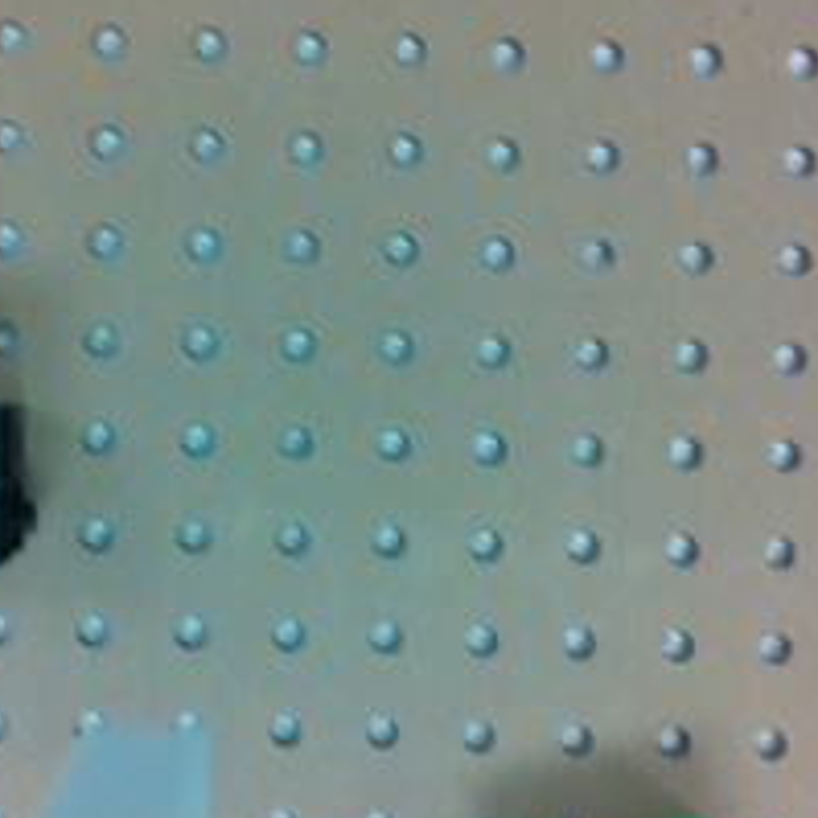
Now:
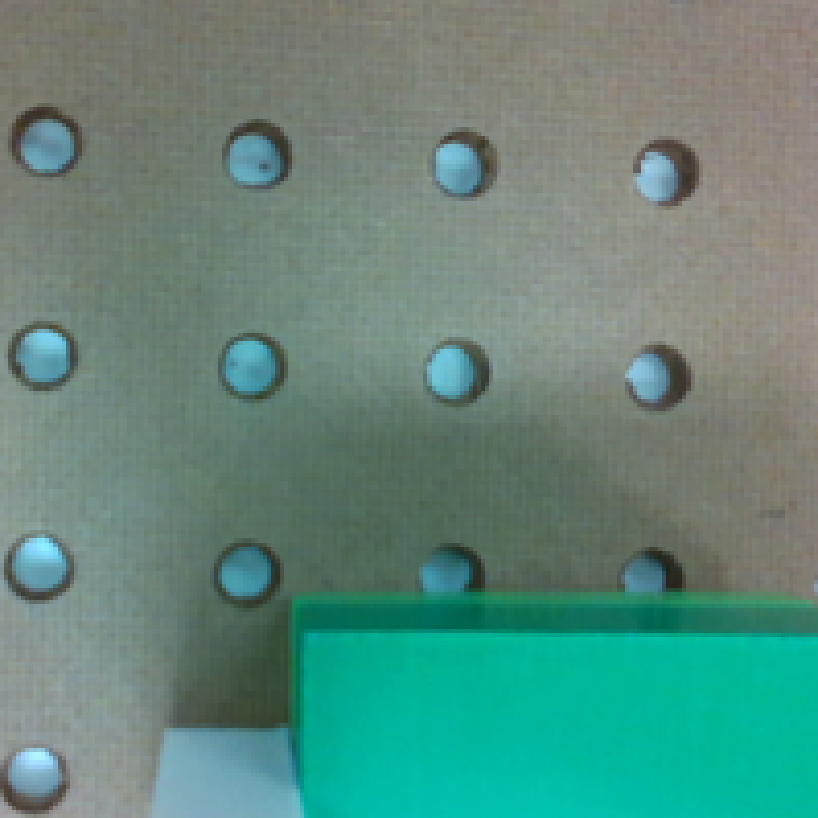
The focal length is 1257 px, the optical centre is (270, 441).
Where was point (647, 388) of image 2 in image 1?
[669, 745]
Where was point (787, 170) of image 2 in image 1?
[737, 642]
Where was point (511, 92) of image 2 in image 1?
[602, 608]
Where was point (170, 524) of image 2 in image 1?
[441, 809]
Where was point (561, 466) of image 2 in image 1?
[626, 783]
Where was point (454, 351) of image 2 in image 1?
[575, 727]
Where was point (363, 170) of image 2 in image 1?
[531, 646]
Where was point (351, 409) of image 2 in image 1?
[526, 756]
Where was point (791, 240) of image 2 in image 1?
[739, 676]
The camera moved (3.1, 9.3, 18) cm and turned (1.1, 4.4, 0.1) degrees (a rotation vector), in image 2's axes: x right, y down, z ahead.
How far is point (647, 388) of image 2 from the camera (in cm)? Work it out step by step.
In image 1: (669, 745)
Lens distortion: small
Corrected for the turn = (669, 745) rotated by (-1.1, -4.4, -0.1) degrees = (567, 763)
Parallax in y = 763 − 388 = 375 px
Pixels from centre = 763 − 441 = 322 px
Depth = (focal length × move down − pixels from centre × move ahead) / parallax = (1257 × 9.3 − 322 × 18) / 375 = (11690.1 − 5796) / 375 = 5894.1 / 375 = 15.7 cm
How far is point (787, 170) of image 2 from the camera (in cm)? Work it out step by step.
In image 1: (737, 642)
Lens distortion: small
Corrected for the turn = (737, 642) rotated by (-1.1, -4.4, -0.1) degrees = (632, 661)
Parallax in y = 661 − 170 = 491 px
Pixels from centre = 661 − 441 = 220 px
Depth = (focal length × move down − pixels from centre × move ahead) / parallax = (1257 × 9.3 − 220 × 18) / 491 = (11690.1 − 3960) / 491 = 7730.1 / 491 = 15.7 cm
